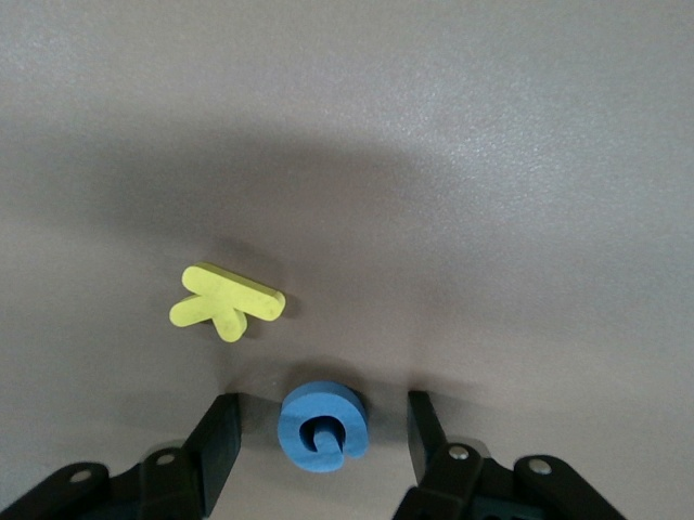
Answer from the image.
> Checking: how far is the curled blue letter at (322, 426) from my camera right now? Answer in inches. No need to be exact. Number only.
6
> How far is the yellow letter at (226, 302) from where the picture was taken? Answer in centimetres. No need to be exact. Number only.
14
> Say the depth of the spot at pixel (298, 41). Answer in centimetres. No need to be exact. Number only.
12
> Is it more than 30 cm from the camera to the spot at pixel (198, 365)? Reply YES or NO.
NO.
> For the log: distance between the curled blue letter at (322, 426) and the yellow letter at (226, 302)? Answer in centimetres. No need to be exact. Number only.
6
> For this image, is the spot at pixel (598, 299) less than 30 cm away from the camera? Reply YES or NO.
YES.
